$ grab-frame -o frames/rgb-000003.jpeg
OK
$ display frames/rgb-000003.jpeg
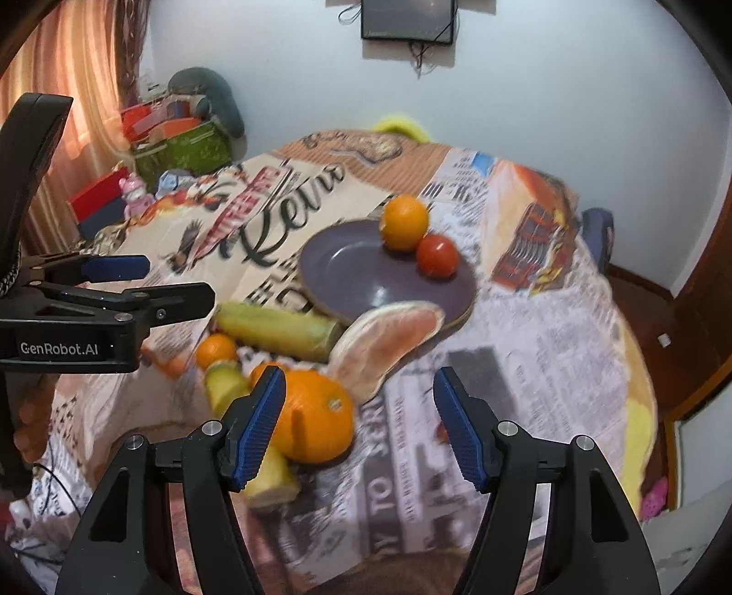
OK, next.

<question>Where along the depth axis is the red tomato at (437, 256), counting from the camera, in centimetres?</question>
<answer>29.0 cm</answer>
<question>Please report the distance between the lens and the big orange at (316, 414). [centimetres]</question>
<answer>15.2 cm</answer>
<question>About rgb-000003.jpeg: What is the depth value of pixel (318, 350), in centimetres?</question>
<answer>21.7 cm</answer>
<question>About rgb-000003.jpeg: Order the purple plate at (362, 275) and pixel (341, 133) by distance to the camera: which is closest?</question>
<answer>the purple plate at (362, 275)</answer>
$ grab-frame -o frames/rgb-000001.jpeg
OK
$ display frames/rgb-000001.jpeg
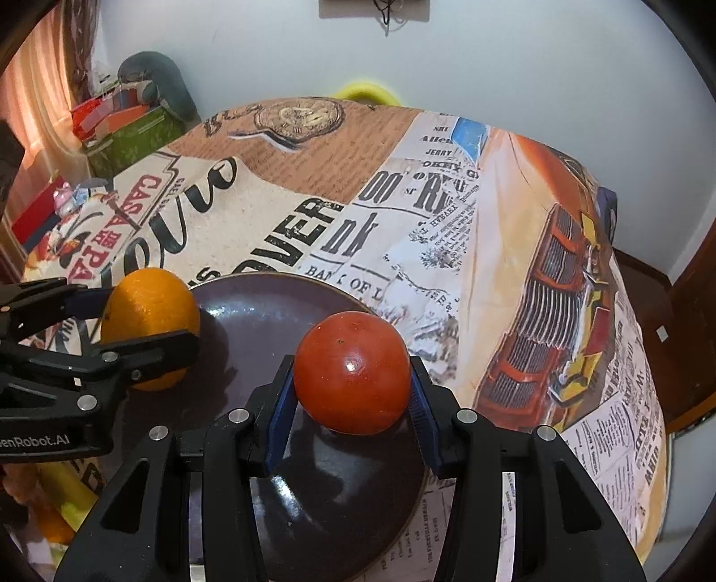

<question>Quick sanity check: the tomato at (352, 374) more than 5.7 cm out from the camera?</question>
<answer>yes</answer>
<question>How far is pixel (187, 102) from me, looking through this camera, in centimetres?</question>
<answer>93.8 cm</answer>
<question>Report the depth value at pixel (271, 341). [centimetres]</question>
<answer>15.9 cm</answer>
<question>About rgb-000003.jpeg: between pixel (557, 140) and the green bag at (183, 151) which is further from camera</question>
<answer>the green bag at (183, 151)</answer>
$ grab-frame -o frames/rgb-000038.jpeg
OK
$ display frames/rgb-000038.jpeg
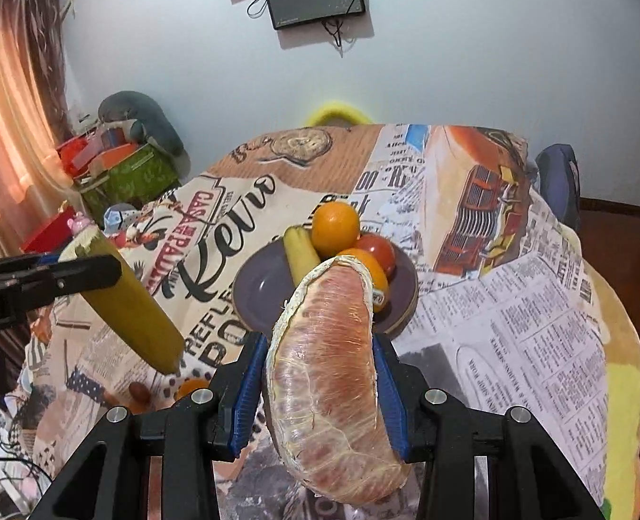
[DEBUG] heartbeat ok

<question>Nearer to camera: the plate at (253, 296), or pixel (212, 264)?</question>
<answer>the plate at (253, 296)</answer>
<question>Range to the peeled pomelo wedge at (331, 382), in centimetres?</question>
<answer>9.6 cm</answer>
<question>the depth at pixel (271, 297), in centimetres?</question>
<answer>30.9 cm</answer>
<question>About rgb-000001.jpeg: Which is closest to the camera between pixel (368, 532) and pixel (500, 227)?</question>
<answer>pixel (368, 532)</answer>
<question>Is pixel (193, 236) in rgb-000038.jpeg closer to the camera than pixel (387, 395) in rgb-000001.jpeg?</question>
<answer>no</answer>
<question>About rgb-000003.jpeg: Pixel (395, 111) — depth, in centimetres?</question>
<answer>109.3 cm</answer>
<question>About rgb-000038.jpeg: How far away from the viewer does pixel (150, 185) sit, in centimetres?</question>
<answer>137.6 cm</answer>
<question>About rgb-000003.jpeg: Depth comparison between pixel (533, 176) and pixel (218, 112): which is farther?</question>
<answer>pixel (218, 112)</answer>
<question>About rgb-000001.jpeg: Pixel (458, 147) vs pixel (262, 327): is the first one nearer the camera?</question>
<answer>no</answer>
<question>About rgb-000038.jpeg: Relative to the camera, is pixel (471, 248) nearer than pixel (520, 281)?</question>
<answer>no</answer>
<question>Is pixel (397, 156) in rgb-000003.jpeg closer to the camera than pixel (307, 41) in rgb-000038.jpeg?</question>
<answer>yes</answer>
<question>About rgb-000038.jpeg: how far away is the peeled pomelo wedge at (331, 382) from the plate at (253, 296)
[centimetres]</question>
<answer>22.1 cm</answer>
